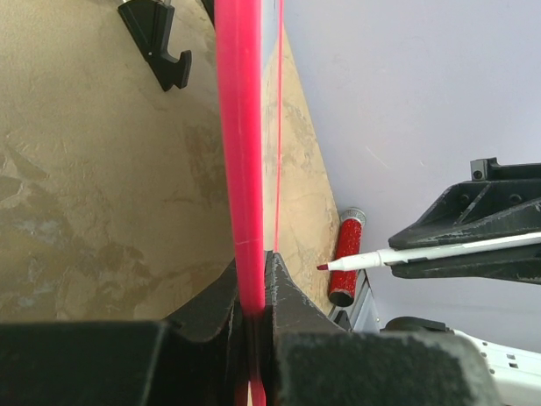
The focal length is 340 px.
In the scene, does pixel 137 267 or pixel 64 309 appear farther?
pixel 137 267

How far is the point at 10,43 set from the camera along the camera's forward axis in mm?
195

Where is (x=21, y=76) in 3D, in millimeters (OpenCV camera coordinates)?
(-142, -72, 197)

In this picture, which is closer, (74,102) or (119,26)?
(74,102)

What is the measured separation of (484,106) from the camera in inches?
22.44

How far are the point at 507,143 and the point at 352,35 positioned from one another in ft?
1.094

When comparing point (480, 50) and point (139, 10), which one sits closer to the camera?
point (139, 10)

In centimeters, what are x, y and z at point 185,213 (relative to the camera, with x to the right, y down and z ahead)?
(-7.2, 0.9, 29.0)

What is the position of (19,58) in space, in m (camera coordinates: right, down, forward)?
(-0.144, -0.083, 0.198)

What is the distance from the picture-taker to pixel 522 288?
0.616m

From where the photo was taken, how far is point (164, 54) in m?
0.285

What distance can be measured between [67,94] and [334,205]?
0.519 metres

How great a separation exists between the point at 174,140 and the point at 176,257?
0.332ft

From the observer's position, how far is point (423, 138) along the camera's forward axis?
61.9 cm

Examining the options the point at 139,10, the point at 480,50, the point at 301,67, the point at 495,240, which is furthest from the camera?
the point at 301,67

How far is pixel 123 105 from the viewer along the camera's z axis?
0.257 meters

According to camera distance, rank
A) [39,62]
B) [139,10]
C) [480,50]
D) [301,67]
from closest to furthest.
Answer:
[39,62], [139,10], [480,50], [301,67]

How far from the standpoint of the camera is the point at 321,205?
0.597 m

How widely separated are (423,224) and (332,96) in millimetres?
512

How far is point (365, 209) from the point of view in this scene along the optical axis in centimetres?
69.0

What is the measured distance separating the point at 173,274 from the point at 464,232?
7.89 inches

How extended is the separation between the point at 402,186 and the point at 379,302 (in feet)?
0.872

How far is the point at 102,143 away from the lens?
0.233 metres
